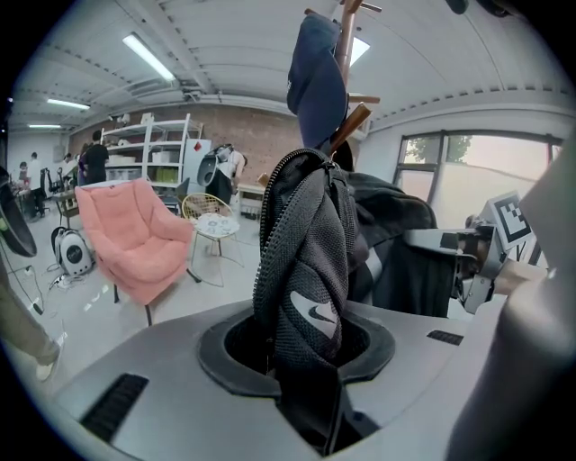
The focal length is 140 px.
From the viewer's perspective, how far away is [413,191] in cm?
204.1

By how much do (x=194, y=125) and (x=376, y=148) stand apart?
4058 mm

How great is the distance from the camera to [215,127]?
235.2cm

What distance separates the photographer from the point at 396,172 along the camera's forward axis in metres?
2.245

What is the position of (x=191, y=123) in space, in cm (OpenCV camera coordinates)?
(-198.8, -212.5, 194.0)

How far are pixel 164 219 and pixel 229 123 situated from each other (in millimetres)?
2786

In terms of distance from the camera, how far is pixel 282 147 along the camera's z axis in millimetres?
2803

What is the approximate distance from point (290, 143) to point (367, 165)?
1937 mm

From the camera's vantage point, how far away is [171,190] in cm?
240.1

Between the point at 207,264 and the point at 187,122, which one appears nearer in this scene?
the point at 207,264

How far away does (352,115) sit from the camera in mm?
122

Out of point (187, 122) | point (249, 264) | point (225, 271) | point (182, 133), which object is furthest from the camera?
point (182, 133)

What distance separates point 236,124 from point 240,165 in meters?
1.491

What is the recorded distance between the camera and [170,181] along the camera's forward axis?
2208 millimetres

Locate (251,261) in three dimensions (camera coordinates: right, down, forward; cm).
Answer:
(-45.8, 37.4, 153.8)

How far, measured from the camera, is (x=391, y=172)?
2337mm

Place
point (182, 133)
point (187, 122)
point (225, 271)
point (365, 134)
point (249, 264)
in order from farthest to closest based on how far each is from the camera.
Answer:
1. point (365, 134)
2. point (182, 133)
3. point (187, 122)
4. point (249, 264)
5. point (225, 271)

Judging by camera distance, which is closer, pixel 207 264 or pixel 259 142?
pixel 207 264

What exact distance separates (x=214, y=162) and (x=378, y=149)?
131.45 inches

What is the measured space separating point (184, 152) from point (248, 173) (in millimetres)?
1393

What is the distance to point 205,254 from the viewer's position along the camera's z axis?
142.8cm

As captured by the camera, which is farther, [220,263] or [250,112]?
[250,112]

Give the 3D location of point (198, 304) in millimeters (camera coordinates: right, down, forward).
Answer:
(-691, 564, 830)
